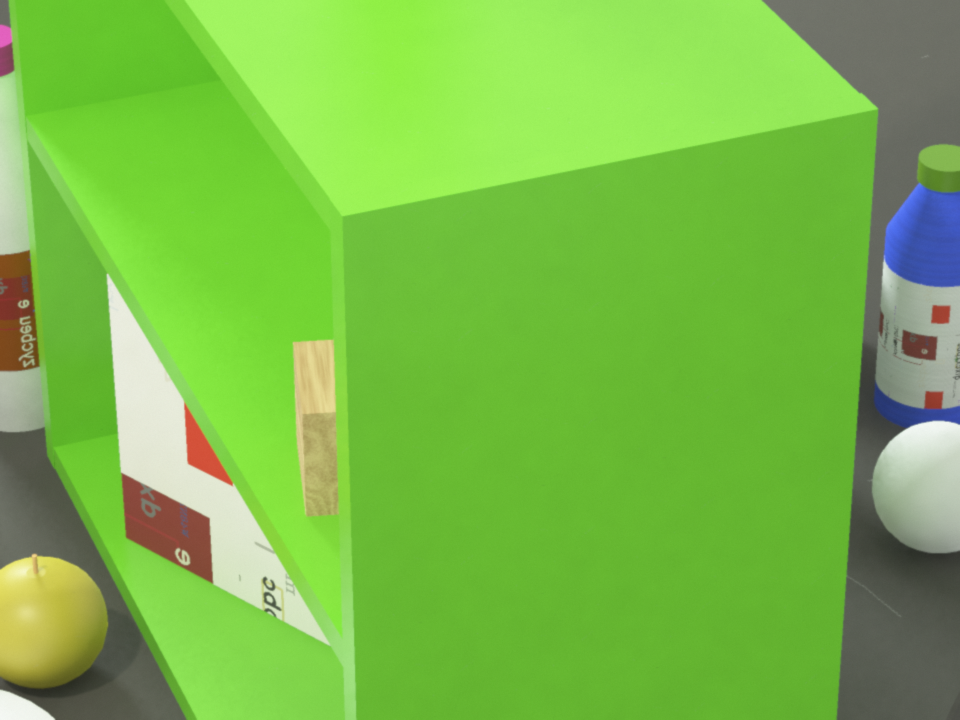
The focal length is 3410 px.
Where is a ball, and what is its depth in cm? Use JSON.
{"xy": [921, 487], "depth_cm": 175.9}
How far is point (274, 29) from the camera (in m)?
1.38
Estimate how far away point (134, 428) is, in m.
1.74
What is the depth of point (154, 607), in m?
1.74
